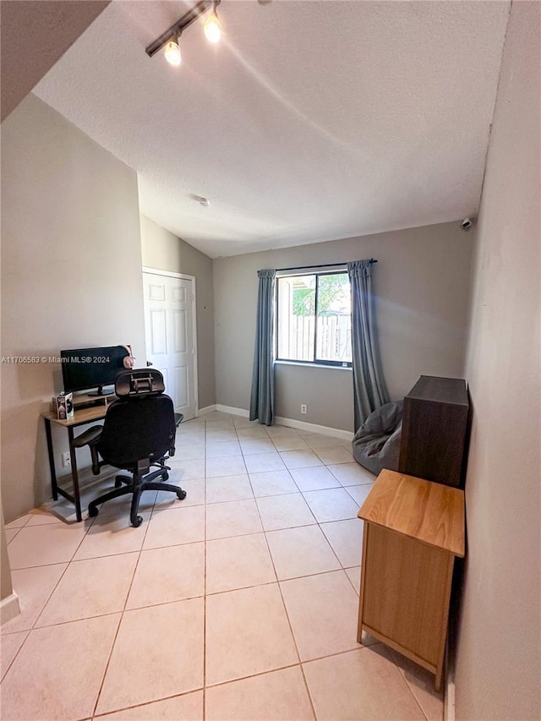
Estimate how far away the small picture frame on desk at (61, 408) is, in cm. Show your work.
Edge pixels: (63, 392), (63, 420)
Real size ≈ 20.6 cm
Size in the image = 420 - 392 = 28 px
Focal length ≈ 290 px
Depth = focal length × real size / size in the image = 290 × 20.6 / 28 = 213.4 cm
